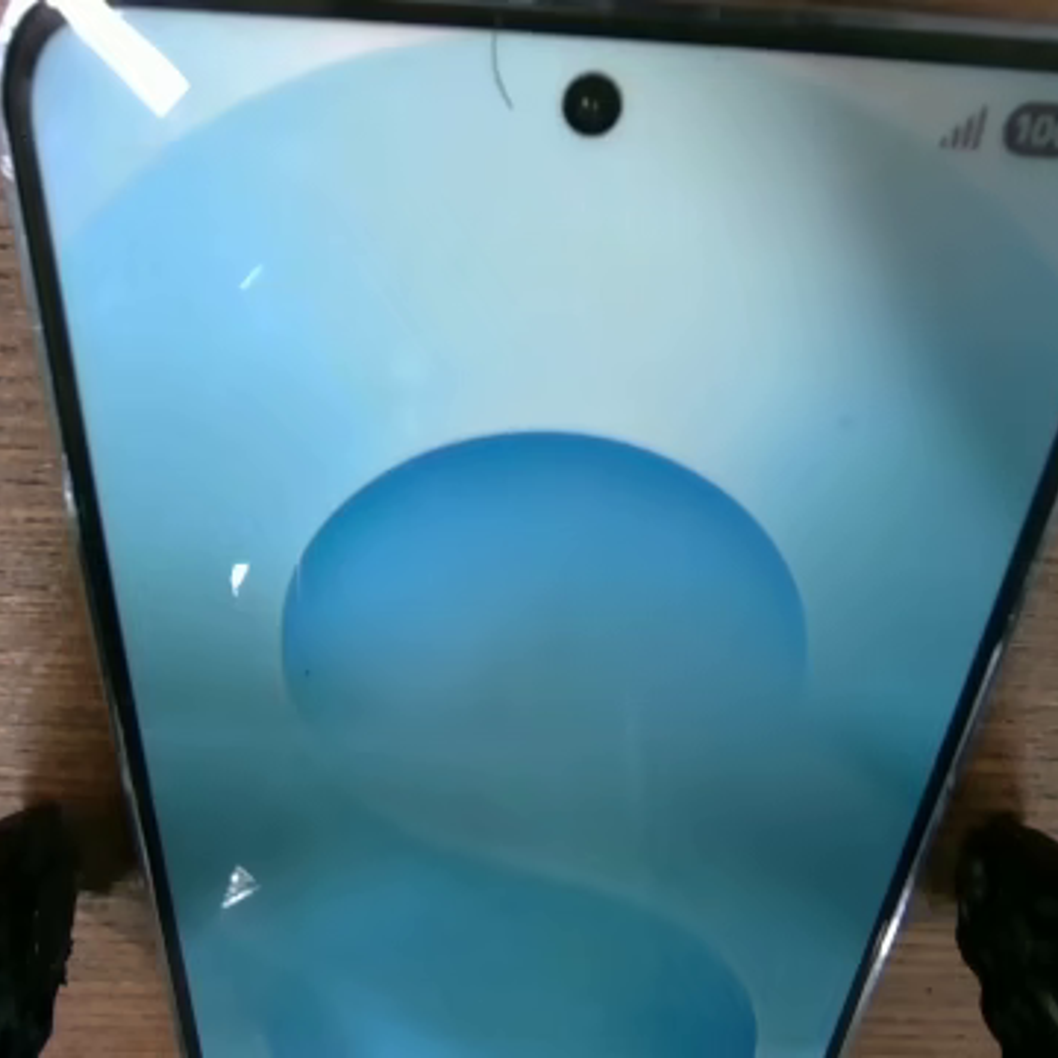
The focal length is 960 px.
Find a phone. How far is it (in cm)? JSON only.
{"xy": [586, 318], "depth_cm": 6.4}
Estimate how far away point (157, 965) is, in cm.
10.3
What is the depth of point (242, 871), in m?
0.09
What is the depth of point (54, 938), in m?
0.09
